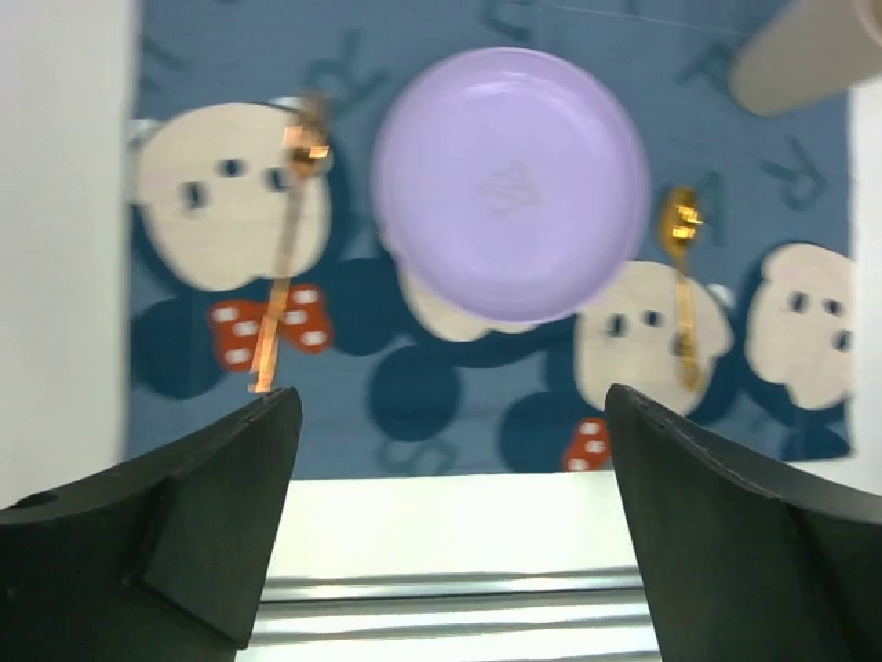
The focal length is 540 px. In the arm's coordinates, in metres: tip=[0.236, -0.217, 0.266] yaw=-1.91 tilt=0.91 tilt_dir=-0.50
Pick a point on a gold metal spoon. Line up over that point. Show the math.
Gold metal spoon: pixel (681, 221)
Spot straight below the gripper: (384, 365)
Offset right in the image ≈ 0.240 m
Offset up in the image ≈ 0.116 m
Image right, in the arm's axes = (cos(yaw), sin(yaw)) = (cos(-1.91), sin(-1.91)) = (-0.333, -0.943)
Image up, in the arm's axes = (-sin(yaw), cos(yaw)) = (0.943, -0.333)
Move = offset right × image right + offset up × image up = 0.240 × (-0.333, -0.943) + 0.116 × (0.943, -0.333) = (0.029, -0.265) m
New position = tip + move = (0.236, -0.217) + (0.029, -0.265) = (0.265, -0.482) m
Length of the move = √(0.029² + (-0.265)²) = 0.267 m
Lined up before the move (within 0.02 m)? 0.267 ≥ 0.02, so no
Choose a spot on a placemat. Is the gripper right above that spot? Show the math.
Placemat: pixel (415, 386)
Spot straight below the gripper: (384, 365)
Offset right in the image ≈ 0.022 m
Offset up in the image ≈ -0.015 m
Image right, in the arm's axes = (cos(yaw), sin(yaw)) = (cos(-1.91), sin(-1.91)) = (-0.333, -0.943)
Image up, in the arm's axes = (-sin(yaw), cos(yaw)) = (0.943, -0.333)
Move = offset right × image right + offset up × image up = 0.022 × (-0.333, -0.943) + (-0.015) × (0.943, -0.333) = (-0.021, -0.016) m
New position = tip + move = (0.236, -0.217) + (-0.021, -0.016) = (0.215, -0.233) m
Length of the move = √((-0.021)² + (-0.016)²) = 0.026 m
Lined up (within 0.02 m)? 0.026 ≥ 0.02, so no
